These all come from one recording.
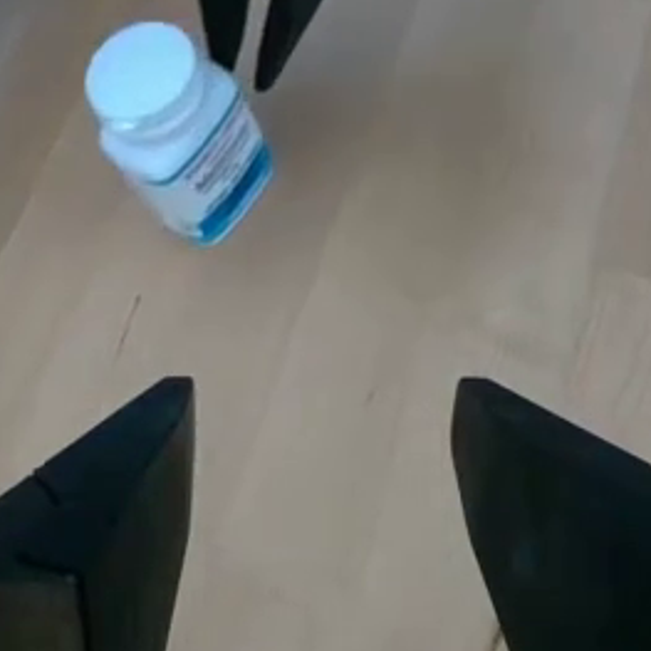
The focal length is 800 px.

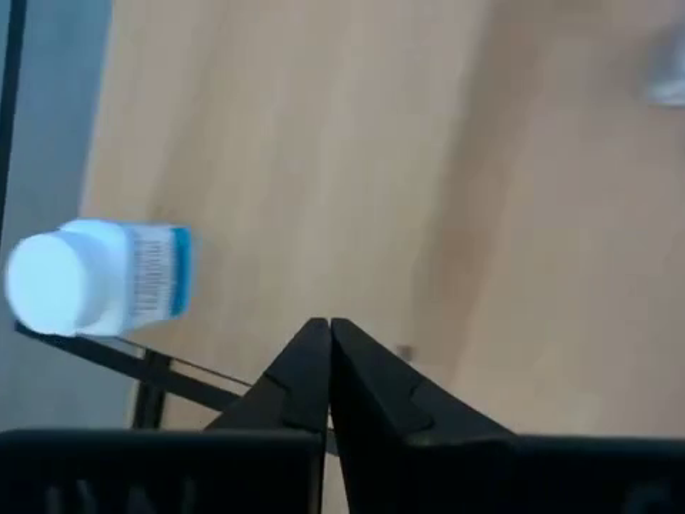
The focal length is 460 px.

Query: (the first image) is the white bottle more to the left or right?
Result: left
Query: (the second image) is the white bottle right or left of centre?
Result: left
